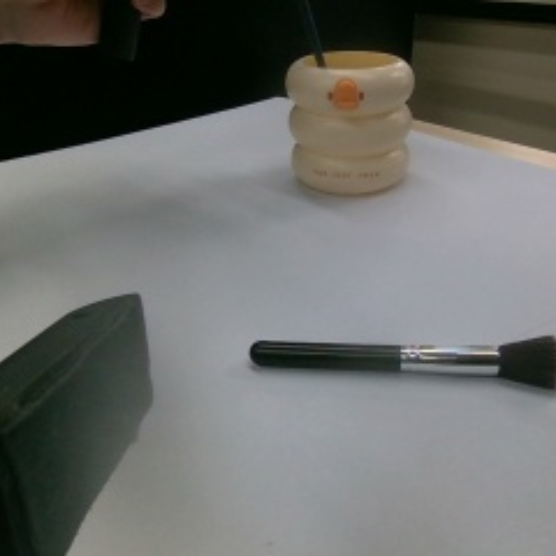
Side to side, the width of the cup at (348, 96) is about 9.7 cm.
